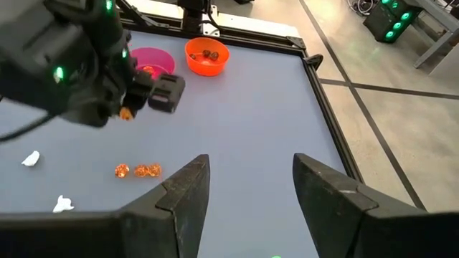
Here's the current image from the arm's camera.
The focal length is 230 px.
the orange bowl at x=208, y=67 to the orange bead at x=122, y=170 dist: 32.2cm.
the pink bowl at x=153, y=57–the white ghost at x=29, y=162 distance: 33.6cm.
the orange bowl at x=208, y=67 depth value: 58.5cm.
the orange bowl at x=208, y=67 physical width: 11.5cm.
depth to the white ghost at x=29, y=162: 38.0cm.
